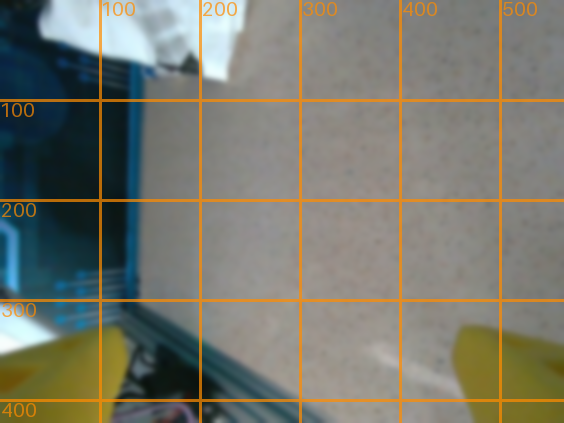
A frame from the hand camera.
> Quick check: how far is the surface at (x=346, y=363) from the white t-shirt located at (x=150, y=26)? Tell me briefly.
Approximately 18.8 inches.
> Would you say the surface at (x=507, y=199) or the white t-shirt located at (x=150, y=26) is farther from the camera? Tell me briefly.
I think the white t-shirt located at (x=150, y=26).
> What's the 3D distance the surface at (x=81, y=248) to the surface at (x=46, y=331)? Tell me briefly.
15.2 inches or so.
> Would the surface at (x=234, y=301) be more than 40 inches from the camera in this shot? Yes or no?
no
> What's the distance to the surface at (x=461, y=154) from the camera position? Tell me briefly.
I'd estimate 10.5 inches.
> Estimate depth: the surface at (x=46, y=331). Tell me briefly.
I'd estimate 16.0 inches.
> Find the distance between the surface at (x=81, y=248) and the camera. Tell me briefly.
Somewhere near 29.6 inches.
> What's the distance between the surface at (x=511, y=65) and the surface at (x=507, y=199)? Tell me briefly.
Close to 3.8 inches.
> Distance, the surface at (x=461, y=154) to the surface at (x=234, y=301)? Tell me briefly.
Around 13.5 inches.
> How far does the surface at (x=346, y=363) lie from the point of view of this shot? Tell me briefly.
It's roughly 13.5 inches from the lens.
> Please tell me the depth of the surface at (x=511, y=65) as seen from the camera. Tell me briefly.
Roughly 9.6 inches from the viewpoint.
